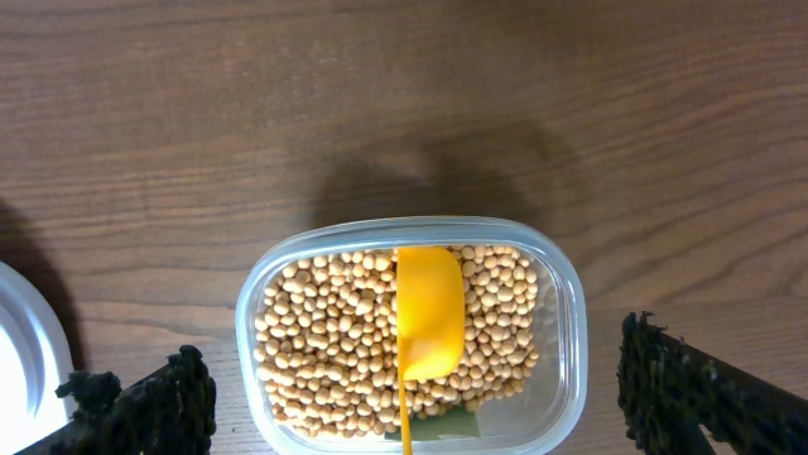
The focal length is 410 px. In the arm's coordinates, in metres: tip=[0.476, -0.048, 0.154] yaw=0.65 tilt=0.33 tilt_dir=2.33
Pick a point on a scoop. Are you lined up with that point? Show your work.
Scoop: at (431, 316)
Going straight down, the gripper lands at: (408, 277)
Error right in the image ~ 0.011 m
Error up in the image ~ -0.018 m
Image right, in the arm's axes = (cos(yaw), sin(yaw)) = (cos(0.65), sin(0.65)) = (0.796, 0.605)
Image up, in the arm's axes = (-sin(yaw), cos(yaw)) = (-0.605, 0.796)
Move = error right * image right + error up * image up = 0.011 * (0.796, 0.605) + (-0.018) * (-0.605, 0.796) = (0.020, -0.008) m
New position = tip + move = (0.476, -0.048) + (0.020, -0.008) = (0.496, -0.056) m
Distance to move = sqrt(0.020**2 + (-0.008)**2) = 0.022 m
Lined up (within 0.02 m)? 0.022 >= 0.02, so no
